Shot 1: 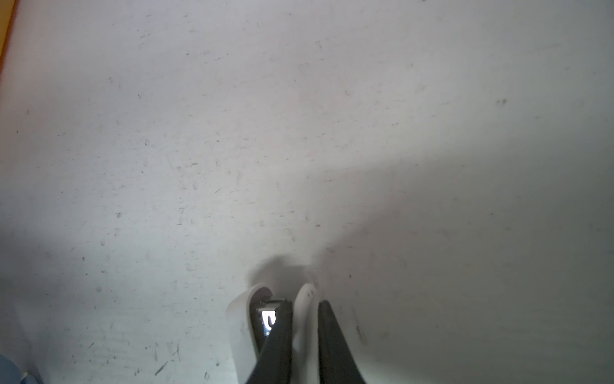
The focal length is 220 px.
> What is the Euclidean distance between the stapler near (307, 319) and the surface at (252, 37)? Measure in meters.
Around 0.15 m.
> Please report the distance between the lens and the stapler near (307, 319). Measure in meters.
Roughly 0.09 m.
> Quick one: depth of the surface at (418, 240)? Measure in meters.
The camera is 0.10 m from the surface at (418, 240).
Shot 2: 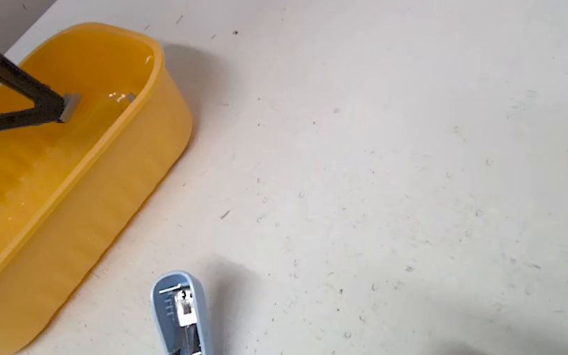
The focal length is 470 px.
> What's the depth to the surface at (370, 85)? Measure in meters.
It's 0.35 m away.
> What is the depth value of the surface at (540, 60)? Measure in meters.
Estimated at 0.30 m.
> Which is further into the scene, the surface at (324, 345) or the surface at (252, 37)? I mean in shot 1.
That's the surface at (252, 37).
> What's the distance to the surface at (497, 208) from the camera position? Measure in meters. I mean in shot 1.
Estimated at 0.10 m.
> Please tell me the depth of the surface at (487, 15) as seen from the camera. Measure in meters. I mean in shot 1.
0.10 m, roughly.
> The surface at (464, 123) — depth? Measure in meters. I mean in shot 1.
Maybe 0.10 m.
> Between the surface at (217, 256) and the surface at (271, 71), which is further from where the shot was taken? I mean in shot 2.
The farther one is the surface at (271, 71).
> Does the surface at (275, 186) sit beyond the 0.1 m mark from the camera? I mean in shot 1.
yes
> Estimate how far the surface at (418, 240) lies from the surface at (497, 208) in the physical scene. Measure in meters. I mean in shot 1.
Best guess: 0.04 m.
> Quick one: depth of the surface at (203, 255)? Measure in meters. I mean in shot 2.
It's 0.32 m away.
